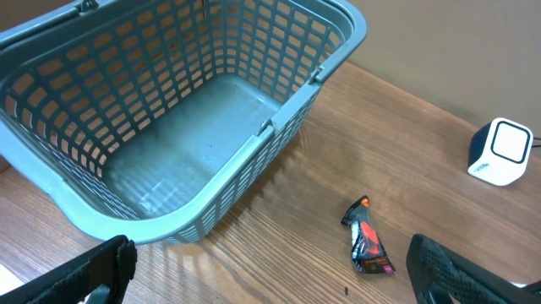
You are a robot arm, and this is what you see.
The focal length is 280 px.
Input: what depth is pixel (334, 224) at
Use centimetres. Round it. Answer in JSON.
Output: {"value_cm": 52}
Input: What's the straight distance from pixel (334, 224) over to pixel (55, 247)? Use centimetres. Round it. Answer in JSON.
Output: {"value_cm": 48}
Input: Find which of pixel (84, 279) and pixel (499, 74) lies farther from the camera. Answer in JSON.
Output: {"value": "pixel (499, 74)"}
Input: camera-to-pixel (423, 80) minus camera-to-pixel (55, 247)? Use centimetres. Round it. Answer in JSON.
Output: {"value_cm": 26}
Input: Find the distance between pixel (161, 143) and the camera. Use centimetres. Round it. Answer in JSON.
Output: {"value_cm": 53}
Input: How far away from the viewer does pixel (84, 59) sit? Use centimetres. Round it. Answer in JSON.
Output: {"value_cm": 37}
